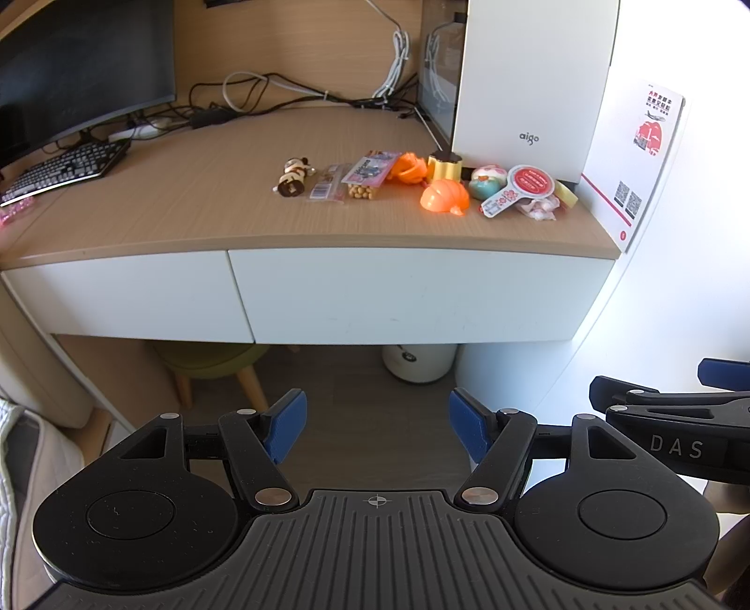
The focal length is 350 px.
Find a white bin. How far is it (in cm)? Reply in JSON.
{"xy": [419, 362], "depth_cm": 106.3}
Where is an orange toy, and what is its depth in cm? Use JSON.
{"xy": [444, 197], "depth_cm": 37.4}
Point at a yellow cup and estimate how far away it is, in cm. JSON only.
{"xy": [446, 164], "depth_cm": 39.4}
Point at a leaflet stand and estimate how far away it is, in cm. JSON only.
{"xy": [637, 164], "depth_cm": 29.6}
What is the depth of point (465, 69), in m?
0.336
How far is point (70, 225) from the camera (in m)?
0.376
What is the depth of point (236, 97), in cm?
68.9
